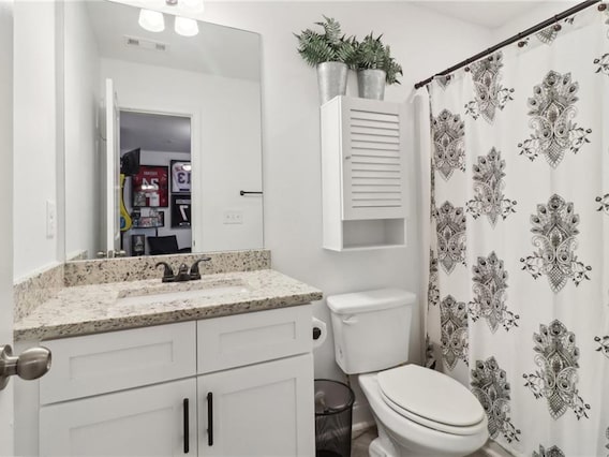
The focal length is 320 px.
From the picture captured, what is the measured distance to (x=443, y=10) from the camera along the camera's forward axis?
6.52 feet

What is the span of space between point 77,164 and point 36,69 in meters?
0.38

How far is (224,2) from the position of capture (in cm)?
151

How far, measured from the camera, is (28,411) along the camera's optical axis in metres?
0.77

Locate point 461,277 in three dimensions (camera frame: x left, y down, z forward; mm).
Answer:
(-808, 251, 1645)

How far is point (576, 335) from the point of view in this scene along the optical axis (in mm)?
1210

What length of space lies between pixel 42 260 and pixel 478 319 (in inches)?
71.7

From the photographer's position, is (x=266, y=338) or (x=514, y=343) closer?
(x=266, y=338)

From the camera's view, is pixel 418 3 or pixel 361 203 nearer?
pixel 361 203

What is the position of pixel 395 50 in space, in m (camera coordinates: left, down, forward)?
(-0.53, -1.04, 1.87)

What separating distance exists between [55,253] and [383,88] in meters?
1.64

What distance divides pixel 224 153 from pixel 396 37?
1252mm

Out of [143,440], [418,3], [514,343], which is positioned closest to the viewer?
[143,440]

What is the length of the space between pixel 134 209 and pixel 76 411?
82 centimetres

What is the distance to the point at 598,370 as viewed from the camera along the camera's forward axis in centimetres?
116

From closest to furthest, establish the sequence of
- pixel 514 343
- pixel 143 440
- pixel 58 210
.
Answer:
pixel 143 440 < pixel 58 210 < pixel 514 343

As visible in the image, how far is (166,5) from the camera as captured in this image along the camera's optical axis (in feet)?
4.63

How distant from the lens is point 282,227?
5.22ft

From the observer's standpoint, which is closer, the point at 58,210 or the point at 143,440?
the point at 143,440

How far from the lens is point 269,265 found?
60.8 inches

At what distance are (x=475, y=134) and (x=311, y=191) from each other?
845 millimetres

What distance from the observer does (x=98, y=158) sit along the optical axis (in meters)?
1.38

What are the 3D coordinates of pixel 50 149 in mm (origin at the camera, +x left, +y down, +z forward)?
(903, -281, 1115)
